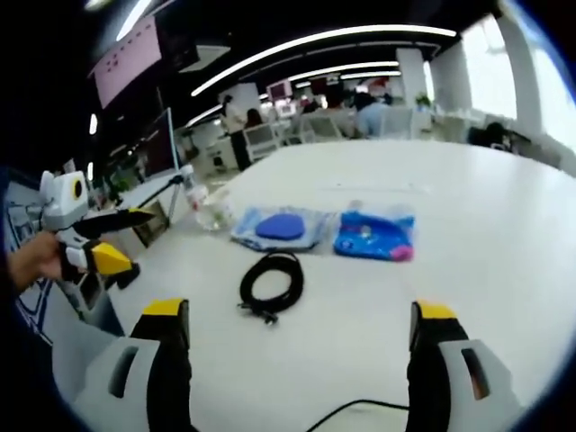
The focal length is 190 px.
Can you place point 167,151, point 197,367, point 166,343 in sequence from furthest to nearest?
point 167,151, point 197,367, point 166,343

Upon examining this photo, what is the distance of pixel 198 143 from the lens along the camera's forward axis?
4.69 meters

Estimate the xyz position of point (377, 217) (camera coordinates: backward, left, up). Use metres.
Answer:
(-0.301, -0.136, 0.004)

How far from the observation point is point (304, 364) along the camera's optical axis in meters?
0.17

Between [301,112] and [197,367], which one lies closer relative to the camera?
[197,367]

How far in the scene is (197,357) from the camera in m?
0.19

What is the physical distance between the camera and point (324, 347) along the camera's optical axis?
182 mm

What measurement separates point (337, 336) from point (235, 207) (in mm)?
465

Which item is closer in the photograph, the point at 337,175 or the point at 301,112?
the point at 337,175

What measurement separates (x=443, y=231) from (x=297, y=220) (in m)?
0.29

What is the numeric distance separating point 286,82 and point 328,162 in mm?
2983

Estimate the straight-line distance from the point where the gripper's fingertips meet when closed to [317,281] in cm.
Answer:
14.7

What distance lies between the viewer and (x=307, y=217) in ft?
1.29

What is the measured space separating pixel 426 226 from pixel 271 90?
12.119 ft

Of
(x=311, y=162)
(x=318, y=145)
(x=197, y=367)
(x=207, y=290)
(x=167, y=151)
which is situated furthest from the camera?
(x=318, y=145)

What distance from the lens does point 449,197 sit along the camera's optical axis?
34.8 cm

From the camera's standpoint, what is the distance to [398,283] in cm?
22.6

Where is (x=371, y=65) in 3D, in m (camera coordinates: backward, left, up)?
(-3.895, -2.177, 4.525)

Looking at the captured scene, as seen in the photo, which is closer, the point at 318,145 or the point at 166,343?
the point at 166,343

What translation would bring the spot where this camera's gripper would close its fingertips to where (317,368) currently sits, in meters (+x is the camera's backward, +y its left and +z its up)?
(-0.034, -0.011, -0.107)

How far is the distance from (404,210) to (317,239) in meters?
0.16

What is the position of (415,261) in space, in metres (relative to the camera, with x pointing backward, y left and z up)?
(-0.246, -0.181, -0.064)

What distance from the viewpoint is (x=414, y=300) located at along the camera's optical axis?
19.7 centimetres

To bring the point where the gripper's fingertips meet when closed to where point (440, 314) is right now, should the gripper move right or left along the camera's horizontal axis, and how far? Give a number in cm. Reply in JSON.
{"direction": "right", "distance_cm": 6.5}

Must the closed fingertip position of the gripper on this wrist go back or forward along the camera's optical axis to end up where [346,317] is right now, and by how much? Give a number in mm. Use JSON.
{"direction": "forward", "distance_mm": 82}

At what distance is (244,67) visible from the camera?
4035mm

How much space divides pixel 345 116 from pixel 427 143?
1375mm
